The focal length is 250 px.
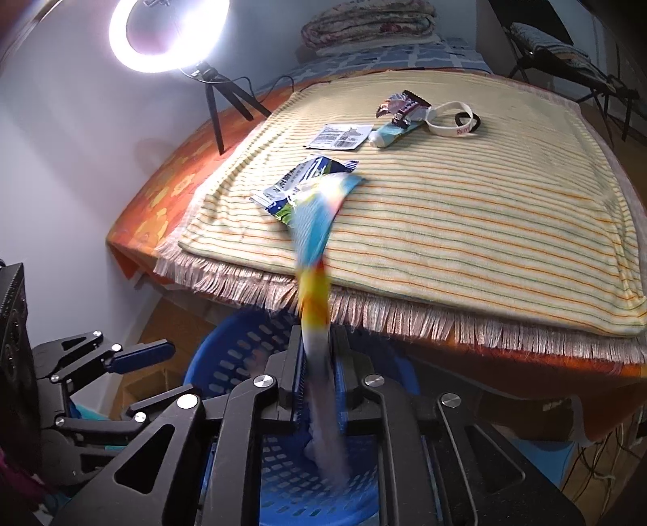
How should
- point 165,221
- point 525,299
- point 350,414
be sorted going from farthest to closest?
1. point 165,221
2. point 525,299
3. point 350,414

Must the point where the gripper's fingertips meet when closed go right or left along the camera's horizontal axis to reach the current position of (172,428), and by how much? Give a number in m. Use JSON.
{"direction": "left", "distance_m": 0.044}

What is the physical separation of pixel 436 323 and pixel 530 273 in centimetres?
8.0

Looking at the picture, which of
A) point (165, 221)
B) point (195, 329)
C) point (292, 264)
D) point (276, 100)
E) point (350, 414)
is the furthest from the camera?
point (195, 329)

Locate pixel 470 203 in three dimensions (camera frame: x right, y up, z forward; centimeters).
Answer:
(12.3, 5.3, 17.0)

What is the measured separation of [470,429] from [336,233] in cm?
16.9

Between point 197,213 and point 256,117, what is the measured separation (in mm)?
363

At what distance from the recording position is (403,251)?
17.0cm

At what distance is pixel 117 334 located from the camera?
2.030ft

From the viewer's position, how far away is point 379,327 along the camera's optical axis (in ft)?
0.50

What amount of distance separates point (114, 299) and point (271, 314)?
2.488ft

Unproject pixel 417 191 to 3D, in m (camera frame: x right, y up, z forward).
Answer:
(0.085, 0.066, 0.193)

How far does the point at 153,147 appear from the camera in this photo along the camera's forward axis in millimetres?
636

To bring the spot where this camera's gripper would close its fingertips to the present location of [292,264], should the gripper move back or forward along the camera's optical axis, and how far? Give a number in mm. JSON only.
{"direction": "forward", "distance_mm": 65}

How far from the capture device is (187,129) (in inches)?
28.58

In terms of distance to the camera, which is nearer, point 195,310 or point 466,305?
point 466,305

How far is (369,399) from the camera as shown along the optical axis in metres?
0.07

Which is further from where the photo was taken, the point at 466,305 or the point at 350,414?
the point at 466,305

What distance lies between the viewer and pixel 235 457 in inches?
1.72

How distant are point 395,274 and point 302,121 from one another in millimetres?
308

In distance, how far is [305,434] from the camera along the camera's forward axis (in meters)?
0.32

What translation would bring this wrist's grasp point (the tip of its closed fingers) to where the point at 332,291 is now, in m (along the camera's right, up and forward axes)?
(0.009, 0.020, 0.046)

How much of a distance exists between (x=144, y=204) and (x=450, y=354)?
2.192ft

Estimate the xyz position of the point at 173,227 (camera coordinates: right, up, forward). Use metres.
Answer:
(-0.224, 0.064, 0.335)

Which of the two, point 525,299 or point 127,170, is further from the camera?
point 127,170

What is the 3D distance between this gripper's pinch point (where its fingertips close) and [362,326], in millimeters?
39

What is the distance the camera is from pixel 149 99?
557mm
